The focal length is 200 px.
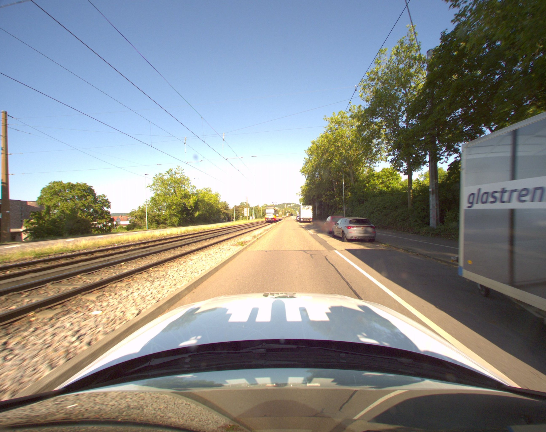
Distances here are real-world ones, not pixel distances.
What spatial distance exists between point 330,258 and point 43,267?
28.7 feet

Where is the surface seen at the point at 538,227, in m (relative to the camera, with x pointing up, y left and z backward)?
(-0.14, -2.92, -2.28)

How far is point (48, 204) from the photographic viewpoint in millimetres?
33562

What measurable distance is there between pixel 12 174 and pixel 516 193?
3151 cm

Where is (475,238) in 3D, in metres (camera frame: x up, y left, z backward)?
(-0.36, -3.02, -3.09)

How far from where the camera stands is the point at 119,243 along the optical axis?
11863 mm

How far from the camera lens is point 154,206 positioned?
4312cm

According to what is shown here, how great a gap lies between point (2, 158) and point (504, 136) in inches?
1256

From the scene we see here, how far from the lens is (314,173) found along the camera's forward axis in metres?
46.5

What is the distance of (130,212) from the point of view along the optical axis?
123 feet

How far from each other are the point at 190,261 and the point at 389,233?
46.4 feet

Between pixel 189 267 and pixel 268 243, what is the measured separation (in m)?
5.89

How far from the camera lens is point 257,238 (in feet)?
43.1

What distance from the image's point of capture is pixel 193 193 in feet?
173

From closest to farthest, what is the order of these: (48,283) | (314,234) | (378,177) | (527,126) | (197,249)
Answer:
(527,126) < (48,283) < (197,249) < (314,234) < (378,177)

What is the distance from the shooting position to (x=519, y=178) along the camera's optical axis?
2.47 m

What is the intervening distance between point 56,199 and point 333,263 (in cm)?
4864

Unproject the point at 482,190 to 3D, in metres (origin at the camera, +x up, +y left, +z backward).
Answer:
(0.35, -3.01, -2.98)

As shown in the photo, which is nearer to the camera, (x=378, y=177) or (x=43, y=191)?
(x=378, y=177)

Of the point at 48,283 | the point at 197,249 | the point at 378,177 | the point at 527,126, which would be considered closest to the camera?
the point at 527,126

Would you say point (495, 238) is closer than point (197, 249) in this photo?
Yes

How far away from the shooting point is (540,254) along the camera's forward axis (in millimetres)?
2265

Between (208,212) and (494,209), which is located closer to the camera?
(494,209)
